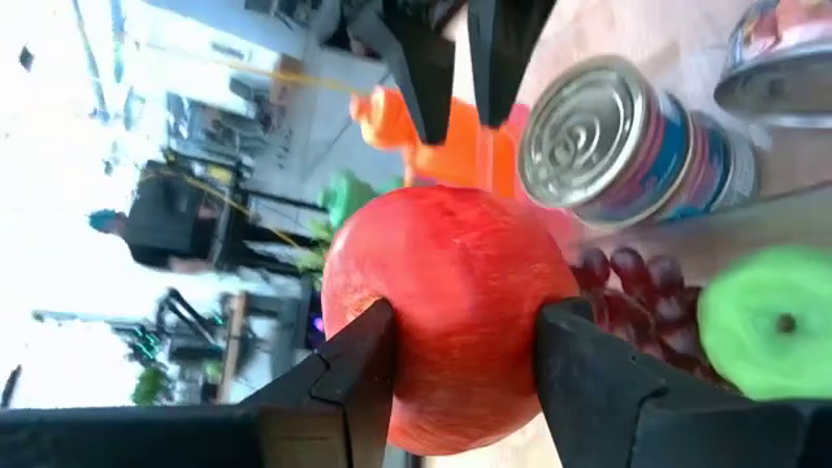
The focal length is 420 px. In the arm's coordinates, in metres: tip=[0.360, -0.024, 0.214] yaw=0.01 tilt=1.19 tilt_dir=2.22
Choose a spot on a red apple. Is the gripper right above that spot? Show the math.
Red apple: at (442, 312)
Spot straight below the gripper: (458, 311)
Gap right in the picture ≈ 0.008 m (measured parallel to the ground, though from here the point appears left of the landing spot)
Gap up in the picture ≈ -0.004 m
Picture right, in the arm's axes = (cos(yaw), sin(yaw)) = (cos(0.01), sin(0.01)) = (1.000, 0.010)
Picture up, in the arm's axes = (-sin(yaw), cos(yaw)) = (-0.010, 1.000)
Move = gap right * picture right + gap up * picture up = 0.008 * (1.000, 0.010) + (-0.004) * (-0.010, 1.000) = (0.008, -0.004) m
New position = tip + move = (0.360, -0.024) + (0.008, -0.004) = (0.368, -0.028) m
Length of the move = sqrt(0.008^2 + (-0.004)^2) = 0.009 m
Lined up (within 0.02 m)? 0.009 < 0.02, so yes
